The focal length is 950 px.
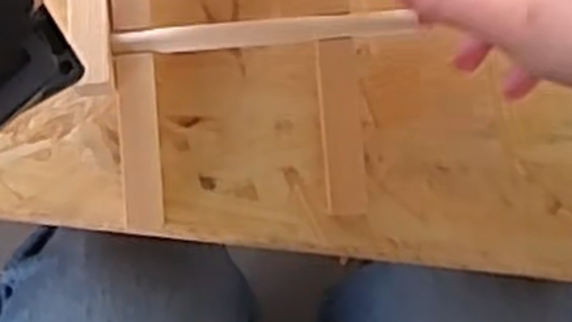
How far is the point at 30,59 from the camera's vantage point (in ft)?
0.996

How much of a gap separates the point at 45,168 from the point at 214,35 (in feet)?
0.293

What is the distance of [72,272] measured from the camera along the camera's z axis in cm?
46.0

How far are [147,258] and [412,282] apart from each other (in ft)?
0.443

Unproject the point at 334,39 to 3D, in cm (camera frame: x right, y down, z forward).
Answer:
(1.9, -4.9, 38.5)

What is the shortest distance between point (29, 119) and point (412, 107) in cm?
16.2

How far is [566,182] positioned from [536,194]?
1.4 cm

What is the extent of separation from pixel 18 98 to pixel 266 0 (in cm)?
14.0

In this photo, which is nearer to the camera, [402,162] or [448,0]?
[448,0]

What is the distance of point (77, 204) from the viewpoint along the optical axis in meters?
0.386

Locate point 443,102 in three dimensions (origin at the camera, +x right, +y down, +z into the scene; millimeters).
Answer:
(66, -25, 410)

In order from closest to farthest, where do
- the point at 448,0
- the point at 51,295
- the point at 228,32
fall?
the point at 448,0, the point at 228,32, the point at 51,295

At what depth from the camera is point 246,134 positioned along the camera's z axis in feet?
1.312

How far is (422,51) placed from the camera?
0.411m

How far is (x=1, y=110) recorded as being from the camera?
0.303m

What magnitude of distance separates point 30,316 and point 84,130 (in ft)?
0.408

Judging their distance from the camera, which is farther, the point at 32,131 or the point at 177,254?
the point at 177,254

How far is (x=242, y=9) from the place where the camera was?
408 mm

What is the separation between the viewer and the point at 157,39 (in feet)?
1.229

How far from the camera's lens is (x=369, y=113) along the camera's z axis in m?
0.405

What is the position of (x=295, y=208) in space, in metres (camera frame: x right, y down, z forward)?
(0.004, 0.020, 0.397)

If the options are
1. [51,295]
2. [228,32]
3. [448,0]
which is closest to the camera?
[448,0]

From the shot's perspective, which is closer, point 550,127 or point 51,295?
point 550,127
